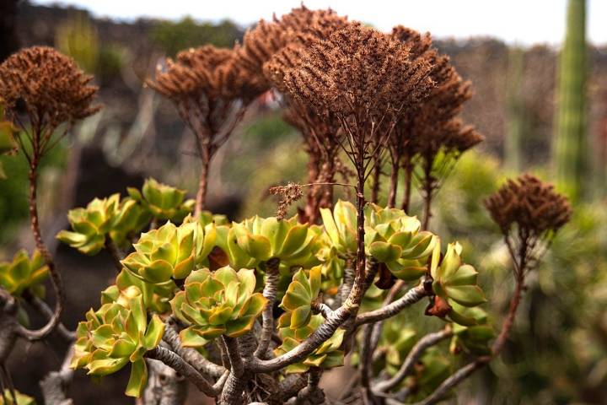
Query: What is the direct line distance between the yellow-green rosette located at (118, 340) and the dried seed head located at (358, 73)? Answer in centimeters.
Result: 43.4 centimeters
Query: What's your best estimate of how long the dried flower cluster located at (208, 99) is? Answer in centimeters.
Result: 27.4 centimeters
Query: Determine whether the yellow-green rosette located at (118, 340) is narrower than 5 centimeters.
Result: No
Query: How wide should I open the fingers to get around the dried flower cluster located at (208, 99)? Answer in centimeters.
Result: 18.5 centimeters
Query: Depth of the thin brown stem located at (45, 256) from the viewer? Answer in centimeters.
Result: 147.6 centimeters
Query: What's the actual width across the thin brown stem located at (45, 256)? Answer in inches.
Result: 0.5 inches
